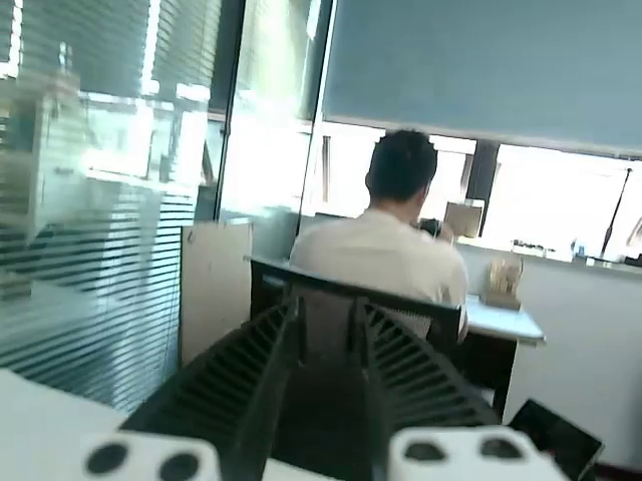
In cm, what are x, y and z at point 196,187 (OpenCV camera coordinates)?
(-39.7, -15.1, 152.1)

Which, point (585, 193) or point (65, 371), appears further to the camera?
point (585, 193)

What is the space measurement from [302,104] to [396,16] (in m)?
0.717

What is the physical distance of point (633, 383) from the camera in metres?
2.188

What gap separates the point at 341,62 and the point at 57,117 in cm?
193.0

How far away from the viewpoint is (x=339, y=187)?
2.681m

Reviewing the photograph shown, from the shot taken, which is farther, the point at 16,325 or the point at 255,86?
the point at 255,86

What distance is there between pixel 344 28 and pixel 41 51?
1.994 metres

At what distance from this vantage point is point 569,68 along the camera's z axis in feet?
7.396

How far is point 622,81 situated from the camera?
7.181 feet

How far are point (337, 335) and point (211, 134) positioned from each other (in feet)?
3.094

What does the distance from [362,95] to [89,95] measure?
1789mm

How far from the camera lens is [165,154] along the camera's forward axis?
1.342 m

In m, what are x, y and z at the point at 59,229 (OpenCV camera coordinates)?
(-0.559, -0.007, 1.003)

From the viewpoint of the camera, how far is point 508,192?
94.64 inches

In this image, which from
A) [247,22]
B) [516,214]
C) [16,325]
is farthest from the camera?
[516,214]

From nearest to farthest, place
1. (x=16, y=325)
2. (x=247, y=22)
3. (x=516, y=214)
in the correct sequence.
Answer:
1. (x=16, y=325)
2. (x=247, y=22)
3. (x=516, y=214)

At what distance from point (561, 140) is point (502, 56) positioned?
1.716 ft

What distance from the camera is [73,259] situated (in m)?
1.050

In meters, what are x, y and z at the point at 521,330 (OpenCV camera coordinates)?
(0.803, 0.379, 1.784)

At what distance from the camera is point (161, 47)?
1271 millimetres

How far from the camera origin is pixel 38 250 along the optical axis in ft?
3.136
